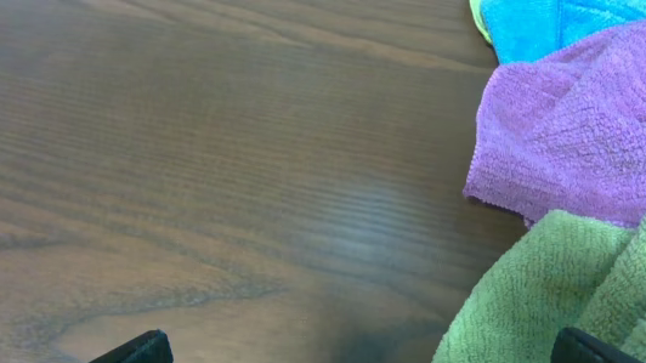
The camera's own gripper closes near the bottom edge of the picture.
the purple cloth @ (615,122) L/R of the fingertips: Right
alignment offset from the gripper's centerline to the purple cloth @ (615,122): Right: 0.12 meters, up: 0.04 meters
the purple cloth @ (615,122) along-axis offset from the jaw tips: 0.12 meters
